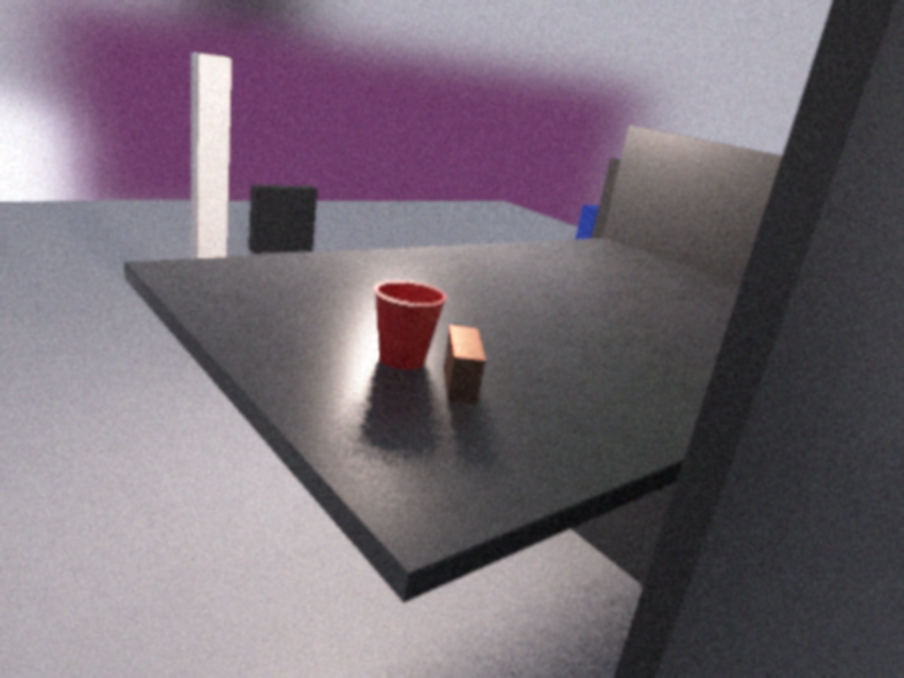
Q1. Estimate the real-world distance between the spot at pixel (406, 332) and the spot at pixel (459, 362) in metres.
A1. approx. 0.091 m

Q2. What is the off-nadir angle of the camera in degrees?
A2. approx. 68°

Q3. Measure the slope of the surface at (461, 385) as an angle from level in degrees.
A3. approx. 90°

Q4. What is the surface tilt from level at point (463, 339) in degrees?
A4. approx. 0°

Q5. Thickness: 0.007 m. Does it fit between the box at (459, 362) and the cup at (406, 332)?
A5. yep

